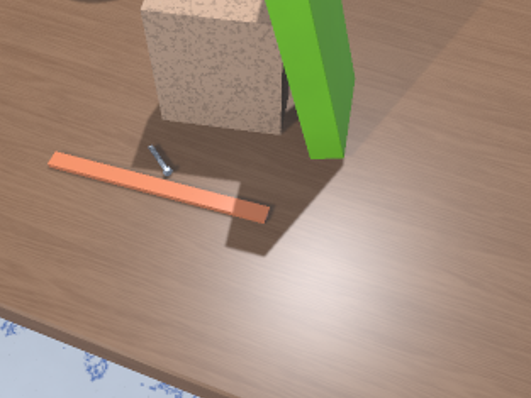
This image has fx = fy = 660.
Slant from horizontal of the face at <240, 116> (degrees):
90°
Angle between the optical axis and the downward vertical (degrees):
35°
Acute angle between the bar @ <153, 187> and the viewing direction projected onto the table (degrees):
72°
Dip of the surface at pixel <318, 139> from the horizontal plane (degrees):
90°
